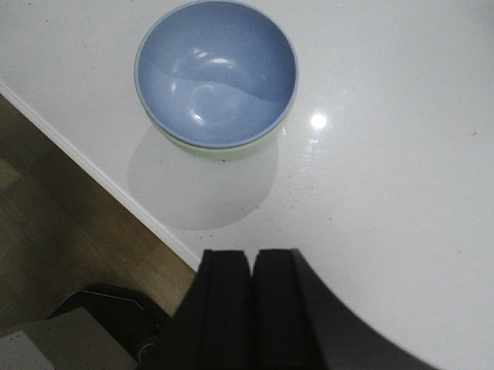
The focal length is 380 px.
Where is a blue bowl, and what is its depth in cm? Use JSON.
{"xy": [214, 71], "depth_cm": 37.8}
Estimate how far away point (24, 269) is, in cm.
104.9
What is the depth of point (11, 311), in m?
1.004
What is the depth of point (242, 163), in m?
0.363
